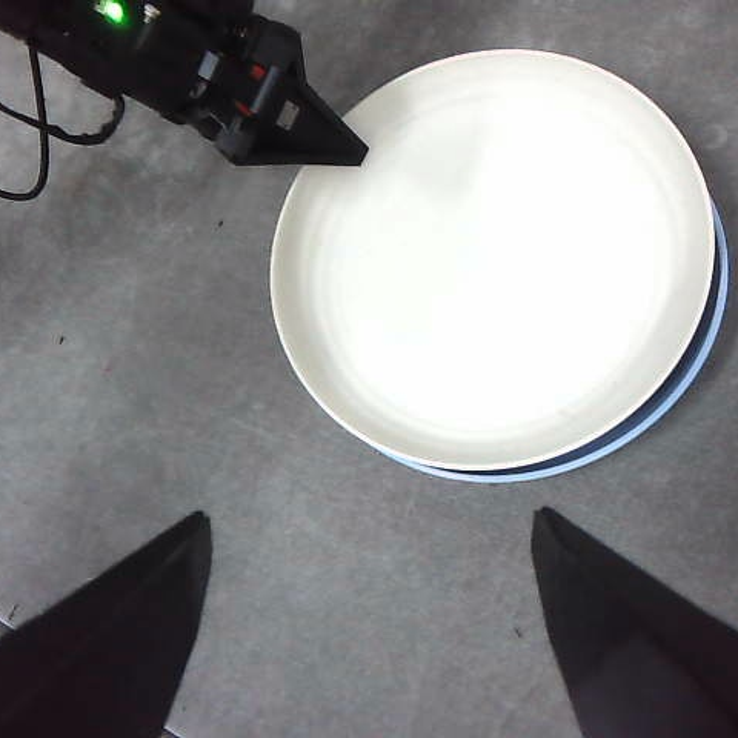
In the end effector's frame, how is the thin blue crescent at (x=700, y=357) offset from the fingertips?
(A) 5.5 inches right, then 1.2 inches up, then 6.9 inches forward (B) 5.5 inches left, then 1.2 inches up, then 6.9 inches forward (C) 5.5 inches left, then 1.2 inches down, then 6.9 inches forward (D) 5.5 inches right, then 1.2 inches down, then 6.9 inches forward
D
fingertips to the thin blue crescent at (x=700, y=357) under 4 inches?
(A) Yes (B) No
B
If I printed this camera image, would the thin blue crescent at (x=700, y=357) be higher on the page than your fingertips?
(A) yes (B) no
A
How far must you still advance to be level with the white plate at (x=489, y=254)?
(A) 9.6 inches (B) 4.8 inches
A
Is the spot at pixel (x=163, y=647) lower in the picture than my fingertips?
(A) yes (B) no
A
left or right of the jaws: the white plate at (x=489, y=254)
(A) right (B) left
A
